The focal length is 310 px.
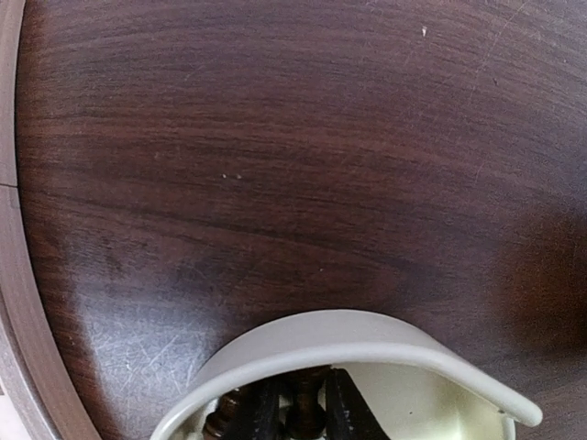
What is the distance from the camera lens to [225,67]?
0.110 metres

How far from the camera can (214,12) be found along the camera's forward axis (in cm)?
11.1

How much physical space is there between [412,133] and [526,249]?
7.3 cm

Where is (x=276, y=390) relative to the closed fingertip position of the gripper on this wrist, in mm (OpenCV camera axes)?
(-7, -8, -18)

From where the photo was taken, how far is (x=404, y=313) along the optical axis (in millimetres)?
107

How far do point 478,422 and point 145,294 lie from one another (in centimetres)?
13.2

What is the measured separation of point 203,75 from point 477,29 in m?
0.129

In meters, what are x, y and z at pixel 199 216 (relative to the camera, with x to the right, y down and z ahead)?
(-0.035, 0.000, 0.107)

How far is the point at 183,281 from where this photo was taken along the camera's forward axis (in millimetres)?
106

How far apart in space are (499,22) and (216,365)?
0.196 meters

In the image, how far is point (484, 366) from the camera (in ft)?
0.352

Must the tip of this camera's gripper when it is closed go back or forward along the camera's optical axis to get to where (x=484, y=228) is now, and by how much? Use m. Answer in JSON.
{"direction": "forward", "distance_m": 0.018}

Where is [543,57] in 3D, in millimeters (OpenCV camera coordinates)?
(132, -86, 116)

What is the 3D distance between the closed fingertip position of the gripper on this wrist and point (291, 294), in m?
0.031

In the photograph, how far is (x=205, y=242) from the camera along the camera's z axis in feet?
0.349

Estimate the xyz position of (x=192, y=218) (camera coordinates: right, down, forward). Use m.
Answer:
(-0.038, 0.000, 0.107)

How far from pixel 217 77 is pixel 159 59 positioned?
0.029 metres

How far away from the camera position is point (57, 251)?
10.4cm

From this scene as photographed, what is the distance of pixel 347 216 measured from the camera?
0.356ft

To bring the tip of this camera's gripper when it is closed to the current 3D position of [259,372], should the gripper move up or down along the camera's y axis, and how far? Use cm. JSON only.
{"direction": "up", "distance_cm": 1.7}

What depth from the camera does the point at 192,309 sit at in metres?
0.105

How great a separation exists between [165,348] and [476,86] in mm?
168
